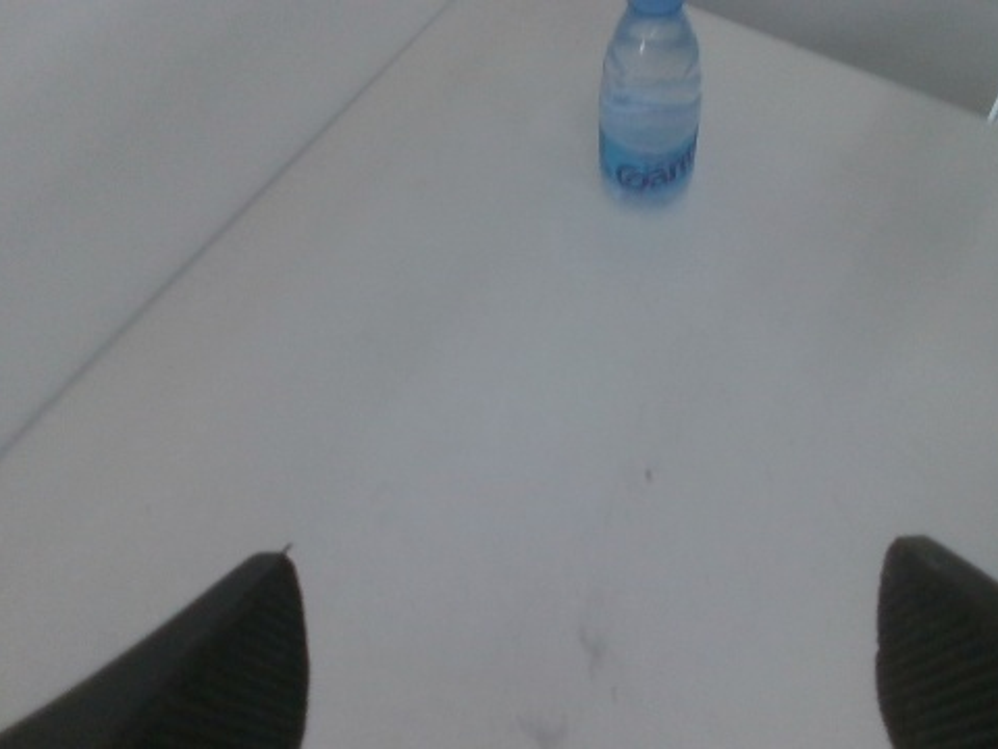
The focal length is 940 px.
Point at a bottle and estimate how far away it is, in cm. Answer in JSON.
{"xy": [649, 75], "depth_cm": 54.4}
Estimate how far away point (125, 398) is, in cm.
62.8
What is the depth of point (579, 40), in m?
0.750
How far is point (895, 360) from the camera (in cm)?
58.5
